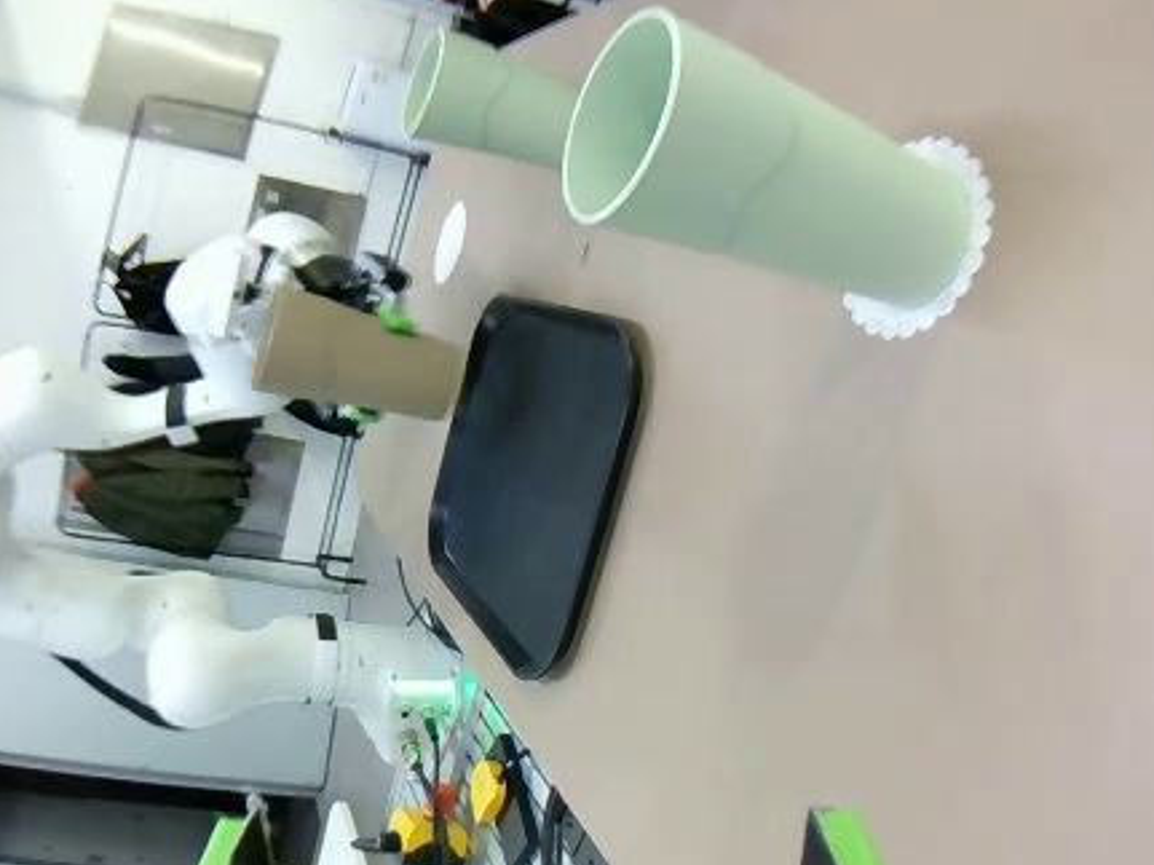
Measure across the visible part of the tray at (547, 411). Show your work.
Real size ~ 26.4 cm
Edge pixels: (490, 640), (572, 312)
Size in pixels = sqrt((572 - 490)**2 + (640 - 312)**2) = 338 px
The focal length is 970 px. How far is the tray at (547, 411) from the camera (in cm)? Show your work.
Distance from the camera = focal length * real size / size in pixels = 970 * 26.4 / 338 = 75.8 cm
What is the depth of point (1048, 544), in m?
0.322
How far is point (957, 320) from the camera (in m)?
0.375
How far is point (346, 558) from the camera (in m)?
4.849
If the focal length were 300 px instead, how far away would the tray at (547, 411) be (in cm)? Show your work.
Distance from the camera = focal length * real size / size in pixels = 300 * 26.4 / 338 = 23.4 cm
